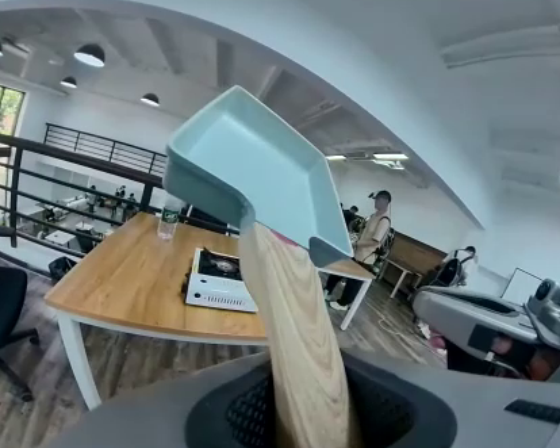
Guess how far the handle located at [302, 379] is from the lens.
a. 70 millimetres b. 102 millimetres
a.
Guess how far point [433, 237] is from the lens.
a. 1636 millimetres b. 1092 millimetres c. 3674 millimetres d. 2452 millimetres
c.
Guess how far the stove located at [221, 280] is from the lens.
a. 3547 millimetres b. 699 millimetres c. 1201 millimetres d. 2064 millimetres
b.
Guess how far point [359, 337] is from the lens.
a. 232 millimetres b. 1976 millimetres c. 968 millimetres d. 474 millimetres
b.
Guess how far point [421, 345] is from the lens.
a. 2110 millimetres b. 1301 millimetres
a.
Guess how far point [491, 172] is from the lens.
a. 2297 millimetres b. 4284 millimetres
a.
